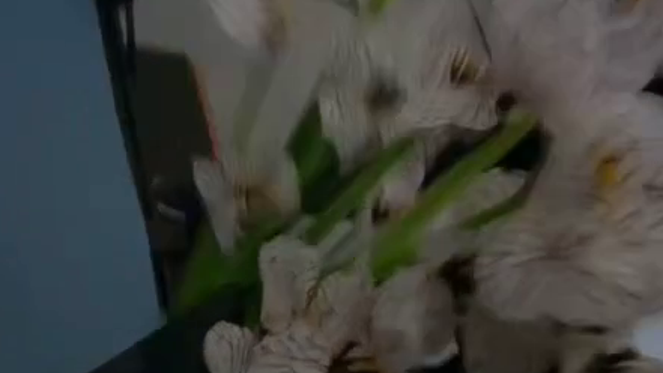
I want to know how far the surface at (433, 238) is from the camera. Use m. Approximately 0.108m.
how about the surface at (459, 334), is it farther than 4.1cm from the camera Yes.
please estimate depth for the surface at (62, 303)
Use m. It's roughly 0.298m from the lens.
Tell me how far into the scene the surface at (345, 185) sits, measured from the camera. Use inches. Approximately 4.6in.
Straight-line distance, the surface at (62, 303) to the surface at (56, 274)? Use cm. About 1.9cm.
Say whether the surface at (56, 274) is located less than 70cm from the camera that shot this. Yes.
